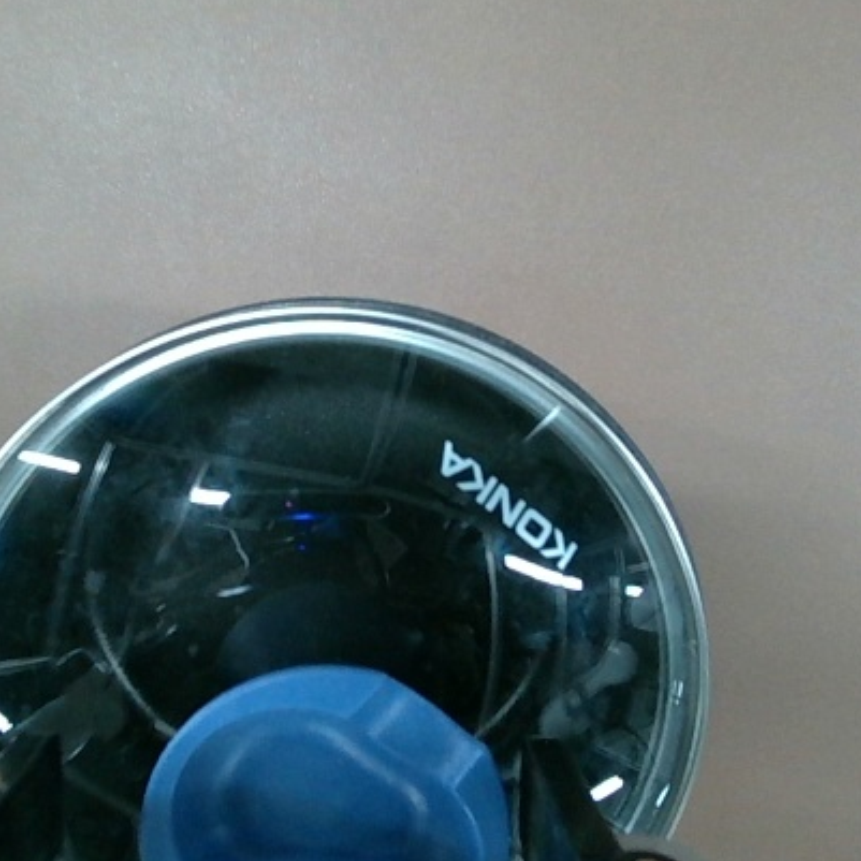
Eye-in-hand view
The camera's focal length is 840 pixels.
From the fingertips, the distance to the blue knob located at (x=325, y=801) comes to 33 mm.
